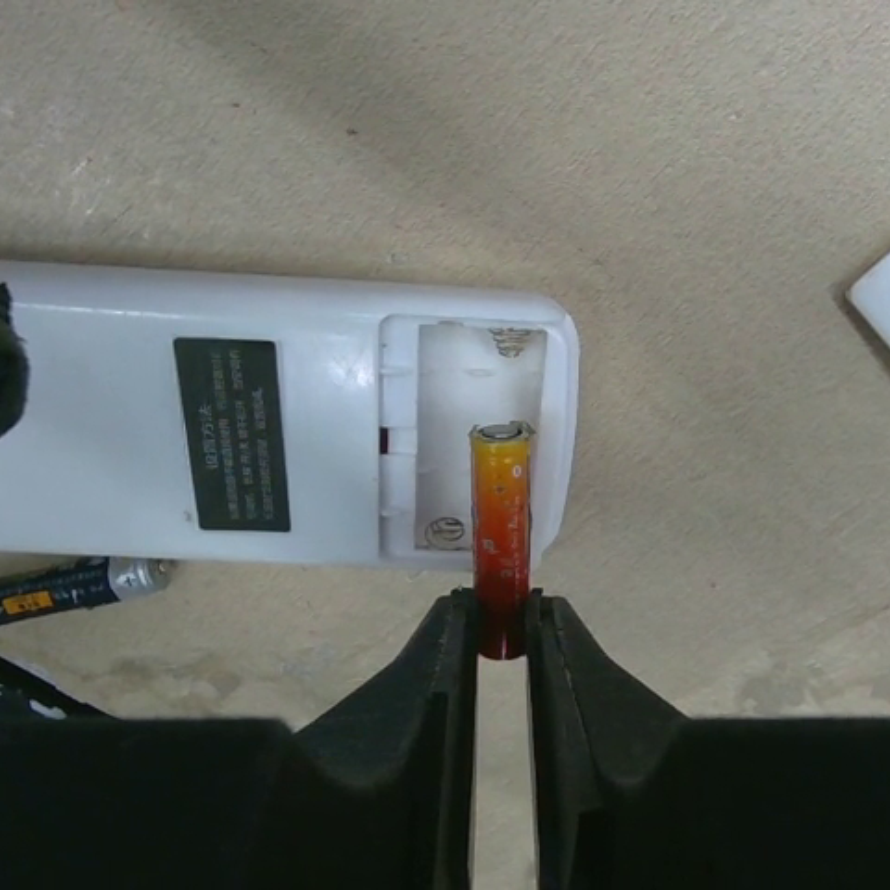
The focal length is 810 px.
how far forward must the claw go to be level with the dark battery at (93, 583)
Roughly 11 millimetres.
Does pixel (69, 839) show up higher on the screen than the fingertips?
No.
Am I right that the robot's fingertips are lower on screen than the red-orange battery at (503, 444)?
Yes.
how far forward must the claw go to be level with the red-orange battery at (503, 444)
Roughly 7 millimetres.
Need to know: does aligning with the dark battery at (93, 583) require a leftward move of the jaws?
yes
